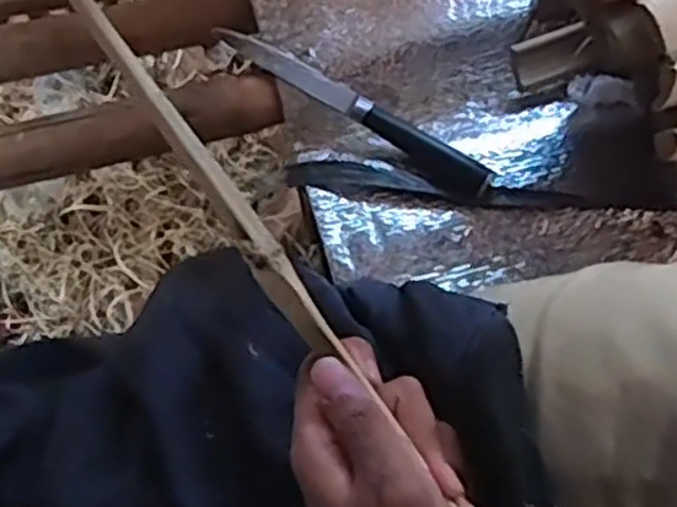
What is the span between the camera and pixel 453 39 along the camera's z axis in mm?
627

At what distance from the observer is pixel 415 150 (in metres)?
0.591

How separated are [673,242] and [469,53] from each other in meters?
0.195

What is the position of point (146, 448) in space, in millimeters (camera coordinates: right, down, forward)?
(-106, 108, 454)

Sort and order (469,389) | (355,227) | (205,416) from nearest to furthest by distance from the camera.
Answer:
(469,389), (205,416), (355,227)

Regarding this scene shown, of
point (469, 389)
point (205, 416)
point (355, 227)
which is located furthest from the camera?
point (355, 227)

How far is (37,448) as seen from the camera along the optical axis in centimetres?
49.4

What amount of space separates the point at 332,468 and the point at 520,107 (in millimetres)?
347

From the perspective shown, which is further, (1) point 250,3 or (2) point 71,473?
(1) point 250,3

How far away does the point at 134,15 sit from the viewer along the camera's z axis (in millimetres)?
623

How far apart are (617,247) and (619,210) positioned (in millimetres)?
25

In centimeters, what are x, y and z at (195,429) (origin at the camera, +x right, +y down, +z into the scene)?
(-7.8, 9.6, 45.0)

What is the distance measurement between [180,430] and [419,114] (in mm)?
299

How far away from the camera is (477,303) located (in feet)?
1.482

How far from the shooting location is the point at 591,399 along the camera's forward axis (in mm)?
399

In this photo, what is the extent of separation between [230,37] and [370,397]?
1.132 ft

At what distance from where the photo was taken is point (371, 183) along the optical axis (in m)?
0.579

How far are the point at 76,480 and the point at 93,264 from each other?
2.010 feet

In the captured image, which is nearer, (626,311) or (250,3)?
(626,311)

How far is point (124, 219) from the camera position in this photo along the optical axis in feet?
3.529

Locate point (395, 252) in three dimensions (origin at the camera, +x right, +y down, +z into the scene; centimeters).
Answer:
(3.7, -0.1, 57.2)

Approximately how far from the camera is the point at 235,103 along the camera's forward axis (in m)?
0.610

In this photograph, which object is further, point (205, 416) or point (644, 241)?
point (644, 241)
